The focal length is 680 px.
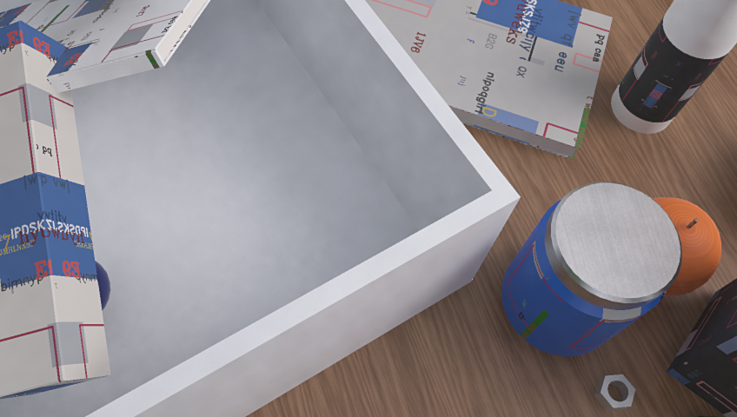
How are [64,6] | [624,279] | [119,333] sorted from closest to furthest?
1. [624,279]
2. [119,333]
3. [64,6]

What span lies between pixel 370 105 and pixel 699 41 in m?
0.207

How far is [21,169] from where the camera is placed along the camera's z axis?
33.9cm

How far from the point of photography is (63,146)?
1.186 ft

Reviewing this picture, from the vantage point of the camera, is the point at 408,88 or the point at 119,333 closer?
the point at 408,88

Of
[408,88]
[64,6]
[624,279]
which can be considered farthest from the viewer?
[64,6]

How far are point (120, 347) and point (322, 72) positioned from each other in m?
0.226

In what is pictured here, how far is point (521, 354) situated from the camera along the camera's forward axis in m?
0.430

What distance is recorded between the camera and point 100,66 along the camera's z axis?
1.154 ft

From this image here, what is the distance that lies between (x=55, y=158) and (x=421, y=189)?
0.207 meters

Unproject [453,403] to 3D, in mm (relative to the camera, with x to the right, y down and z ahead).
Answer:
(51, 118, 413)

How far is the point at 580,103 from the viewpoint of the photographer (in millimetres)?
501

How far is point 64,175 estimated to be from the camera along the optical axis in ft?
1.167

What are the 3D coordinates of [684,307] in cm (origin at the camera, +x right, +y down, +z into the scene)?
(20.9, 6.5, 45.2)

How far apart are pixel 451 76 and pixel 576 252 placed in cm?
20.0

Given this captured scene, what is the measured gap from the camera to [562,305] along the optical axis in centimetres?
36.5

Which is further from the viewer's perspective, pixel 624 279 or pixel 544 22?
pixel 544 22

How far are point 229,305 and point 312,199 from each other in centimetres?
9.1

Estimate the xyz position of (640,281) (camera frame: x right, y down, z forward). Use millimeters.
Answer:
(138, 37, 347)

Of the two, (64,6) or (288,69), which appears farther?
(288,69)

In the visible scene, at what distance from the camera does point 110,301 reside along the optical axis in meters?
0.423

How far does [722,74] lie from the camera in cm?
54.4

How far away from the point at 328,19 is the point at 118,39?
12.7cm
